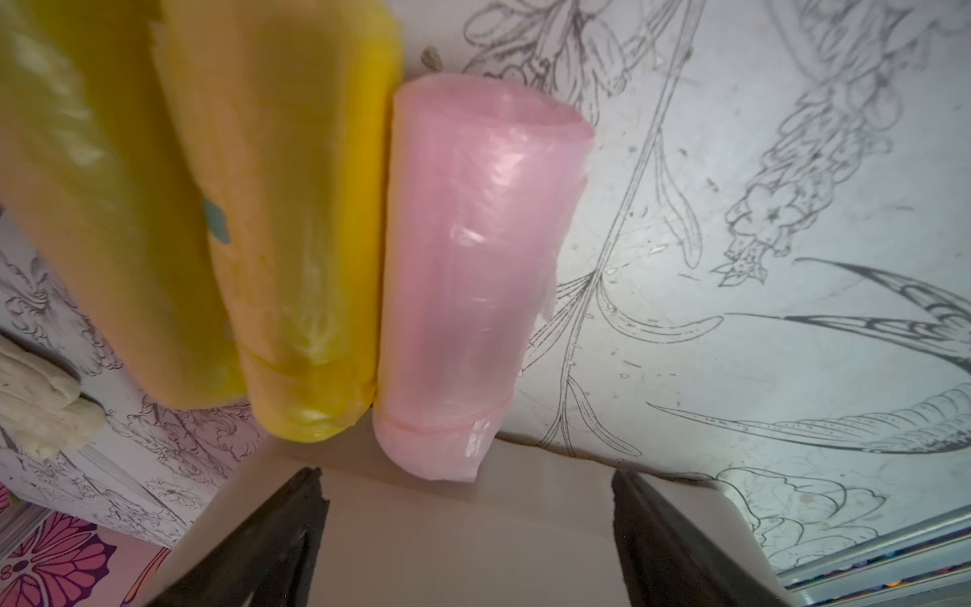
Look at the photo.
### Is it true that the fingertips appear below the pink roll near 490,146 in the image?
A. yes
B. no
A

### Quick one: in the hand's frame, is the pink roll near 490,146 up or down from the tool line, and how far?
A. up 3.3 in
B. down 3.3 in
A

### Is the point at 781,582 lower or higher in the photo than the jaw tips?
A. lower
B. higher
A

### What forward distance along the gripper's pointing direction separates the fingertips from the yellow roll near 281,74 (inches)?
0.5 in

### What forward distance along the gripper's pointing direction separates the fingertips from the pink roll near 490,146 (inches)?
0.4 in

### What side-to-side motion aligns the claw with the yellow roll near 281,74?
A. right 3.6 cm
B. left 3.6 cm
B

